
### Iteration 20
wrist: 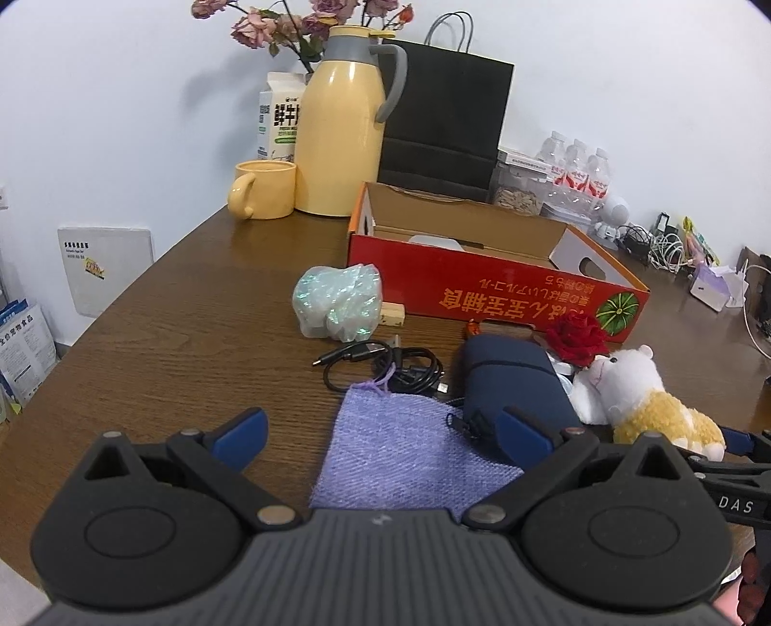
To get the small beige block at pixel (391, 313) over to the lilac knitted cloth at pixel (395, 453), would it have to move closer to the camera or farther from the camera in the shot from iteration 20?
closer

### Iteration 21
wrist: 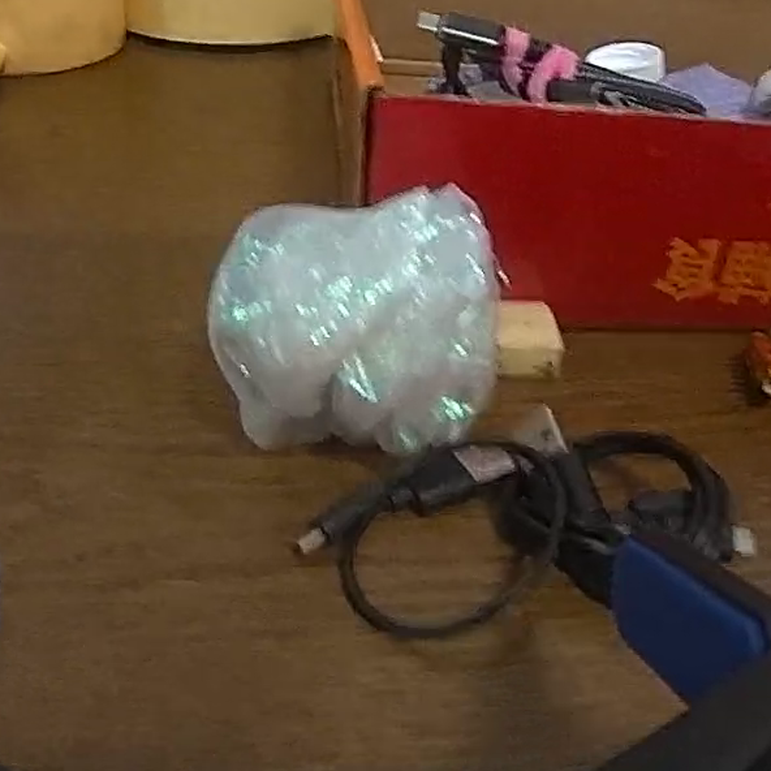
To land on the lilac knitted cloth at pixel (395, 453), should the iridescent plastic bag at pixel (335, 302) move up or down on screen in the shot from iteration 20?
down
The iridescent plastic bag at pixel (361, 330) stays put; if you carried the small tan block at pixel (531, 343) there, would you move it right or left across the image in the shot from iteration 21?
left
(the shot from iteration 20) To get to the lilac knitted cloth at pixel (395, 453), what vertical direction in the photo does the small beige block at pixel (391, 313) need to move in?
down
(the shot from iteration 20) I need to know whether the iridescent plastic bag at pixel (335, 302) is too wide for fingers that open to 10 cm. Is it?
nope
